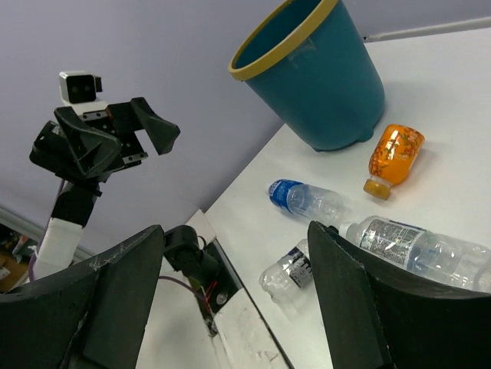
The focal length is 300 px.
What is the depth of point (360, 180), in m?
0.57
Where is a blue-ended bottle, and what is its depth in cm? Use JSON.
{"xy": [306, 197], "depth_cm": 58.5}
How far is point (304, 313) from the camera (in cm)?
47.9
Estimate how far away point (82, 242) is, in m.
0.86
